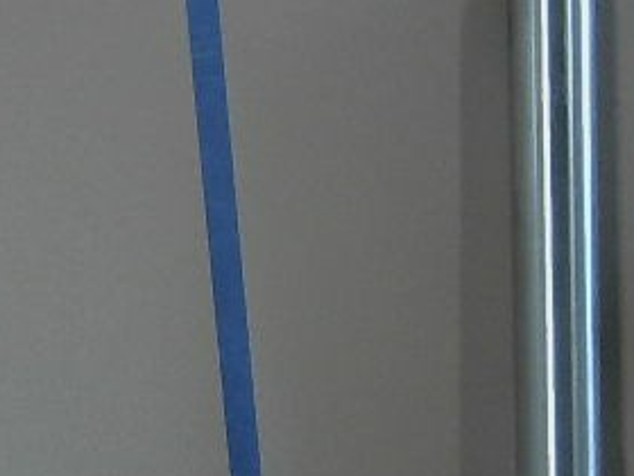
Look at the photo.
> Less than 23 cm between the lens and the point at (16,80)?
nope
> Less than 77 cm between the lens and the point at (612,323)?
yep
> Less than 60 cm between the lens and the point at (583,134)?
yep
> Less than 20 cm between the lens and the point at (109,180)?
nope
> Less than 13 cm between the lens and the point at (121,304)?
nope
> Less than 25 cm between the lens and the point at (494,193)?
nope
